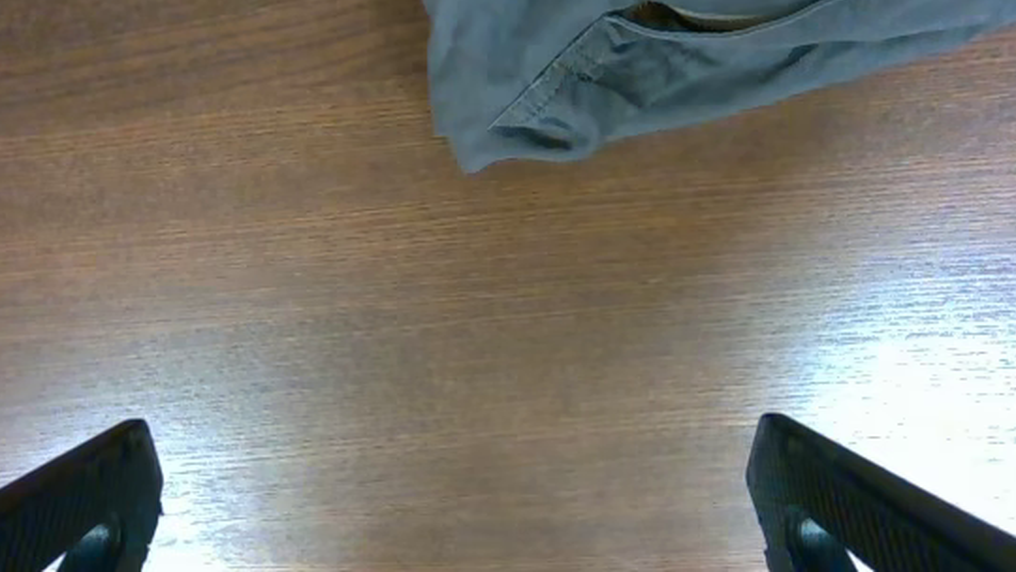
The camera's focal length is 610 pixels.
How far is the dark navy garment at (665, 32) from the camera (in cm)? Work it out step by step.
Actual span ≈ 19.5 cm
Opposite edges: (433, 32), (981, 32)
Span in pixels = 981 - 433 = 548 px
Depth = focal length · actual span / span in pixels = 610 · 19.5 / 548 = 21.7 cm
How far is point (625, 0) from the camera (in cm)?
19.3
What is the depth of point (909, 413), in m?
0.265
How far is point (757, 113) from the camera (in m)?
0.252
